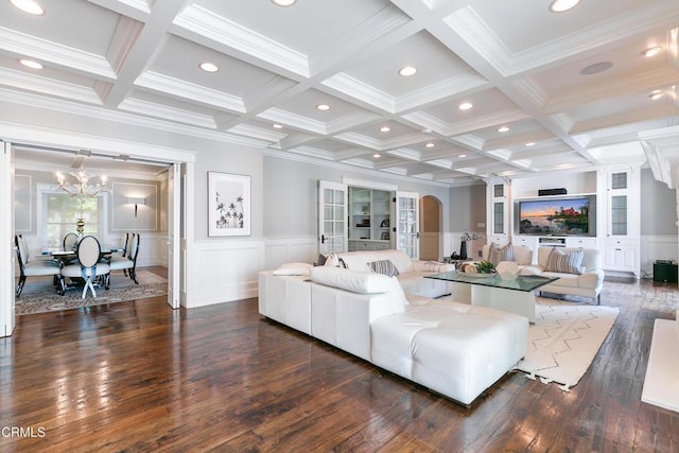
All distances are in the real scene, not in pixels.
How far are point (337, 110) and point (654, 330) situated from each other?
452 cm

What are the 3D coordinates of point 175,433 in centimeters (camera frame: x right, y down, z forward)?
(-97, 122, 192)

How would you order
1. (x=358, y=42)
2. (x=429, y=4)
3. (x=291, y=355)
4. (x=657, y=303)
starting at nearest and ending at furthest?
(x=429, y=4) < (x=358, y=42) < (x=291, y=355) < (x=657, y=303)

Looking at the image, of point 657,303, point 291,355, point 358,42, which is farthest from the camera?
point 657,303

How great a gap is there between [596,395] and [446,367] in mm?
1182

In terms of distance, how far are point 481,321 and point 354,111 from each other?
3.05 m

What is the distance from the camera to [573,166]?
7.48 metres

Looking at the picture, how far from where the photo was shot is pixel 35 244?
788 centimetres

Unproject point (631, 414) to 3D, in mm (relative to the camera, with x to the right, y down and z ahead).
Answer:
(1892, 1216, 2102)

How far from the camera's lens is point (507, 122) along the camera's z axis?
4316 millimetres

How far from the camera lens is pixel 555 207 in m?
8.24

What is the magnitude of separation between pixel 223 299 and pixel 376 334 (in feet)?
10.7

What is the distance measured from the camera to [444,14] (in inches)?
83.9

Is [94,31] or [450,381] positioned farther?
[94,31]

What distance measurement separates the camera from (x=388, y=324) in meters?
2.64

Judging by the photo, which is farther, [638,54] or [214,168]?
[214,168]

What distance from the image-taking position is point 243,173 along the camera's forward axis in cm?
535

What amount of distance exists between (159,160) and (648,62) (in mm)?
5626

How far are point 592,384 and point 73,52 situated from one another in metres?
5.15

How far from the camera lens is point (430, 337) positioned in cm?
232

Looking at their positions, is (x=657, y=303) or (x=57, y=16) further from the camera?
(x=657, y=303)

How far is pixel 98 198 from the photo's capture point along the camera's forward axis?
342 inches

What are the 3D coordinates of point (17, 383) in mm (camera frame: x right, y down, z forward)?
(-2480, 1209, 2500)
